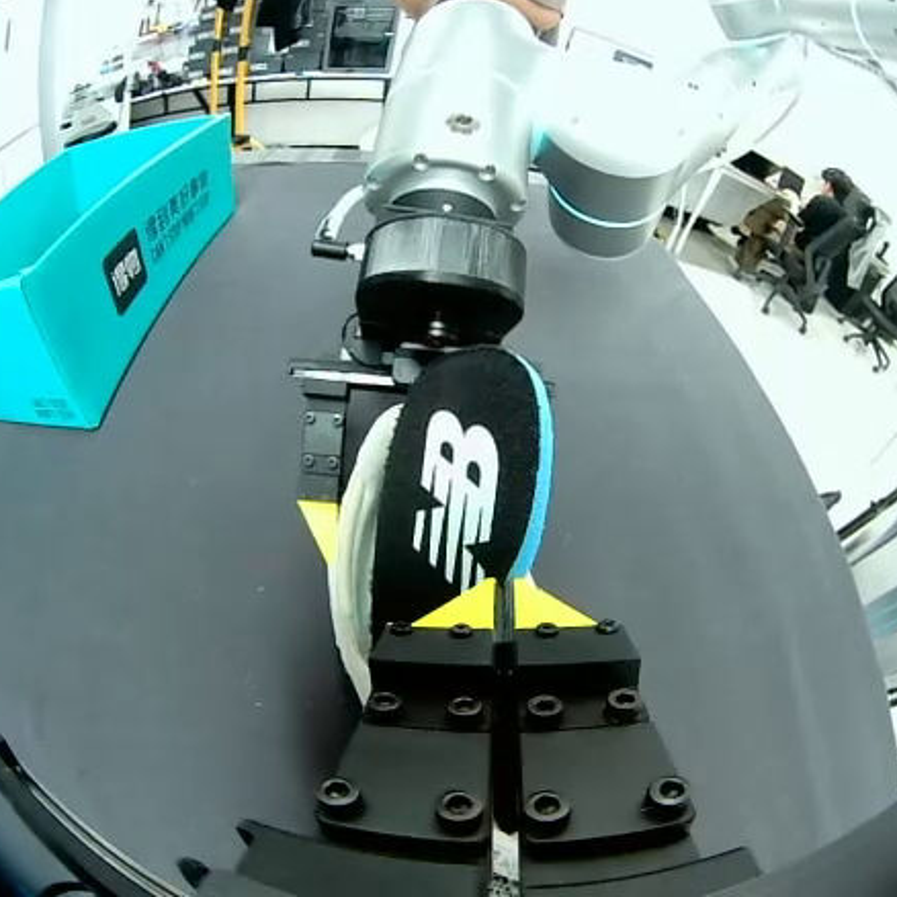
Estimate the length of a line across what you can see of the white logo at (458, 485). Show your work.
Actual span: about 4.4 cm
Edge pixels: (446, 576), (466, 430)
Span in pixels = sqrt((466 - 446)^2 + (576 - 430)^2) = 147 px
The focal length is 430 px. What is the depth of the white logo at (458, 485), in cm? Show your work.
Depth = focal length * actual span / span in pixels = 430 * 4.4 / 147 = 12.9 cm
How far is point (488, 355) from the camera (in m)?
0.133
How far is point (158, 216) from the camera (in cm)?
26.4
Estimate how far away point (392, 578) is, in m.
0.127
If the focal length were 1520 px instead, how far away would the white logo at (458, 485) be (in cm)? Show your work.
Depth = focal length * actual span / span in pixels = 1520 * 4.4 / 147 = 45.5 cm
